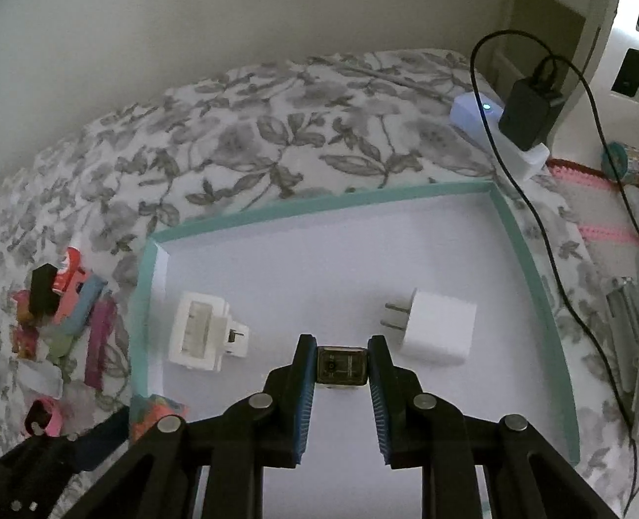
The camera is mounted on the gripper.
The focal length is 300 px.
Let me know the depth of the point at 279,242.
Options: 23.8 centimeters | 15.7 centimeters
23.8 centimeters
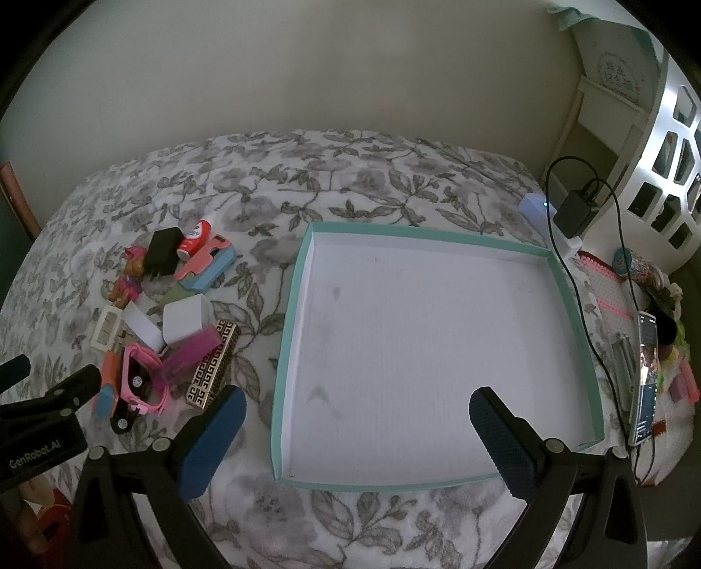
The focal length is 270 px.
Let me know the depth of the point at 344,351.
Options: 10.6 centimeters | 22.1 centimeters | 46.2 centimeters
22.1 centimeters
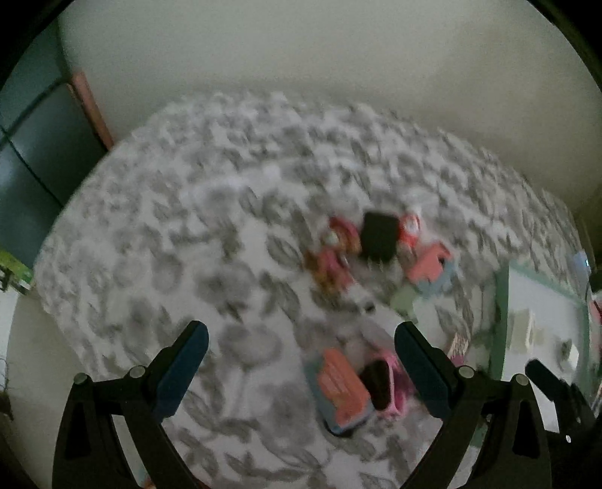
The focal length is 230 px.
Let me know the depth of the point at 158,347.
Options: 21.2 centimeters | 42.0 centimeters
21.2 centimeters
